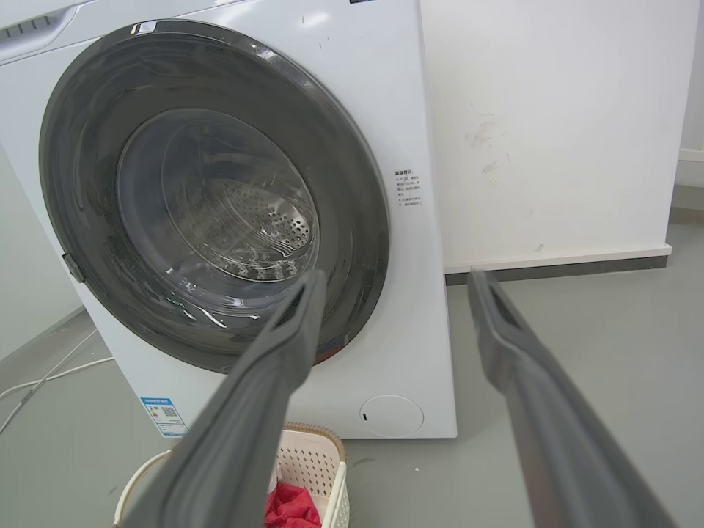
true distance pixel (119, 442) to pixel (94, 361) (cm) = 45.3
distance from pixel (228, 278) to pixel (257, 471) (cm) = 59.0
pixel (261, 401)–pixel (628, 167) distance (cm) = 116.1
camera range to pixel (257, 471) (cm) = 6.9
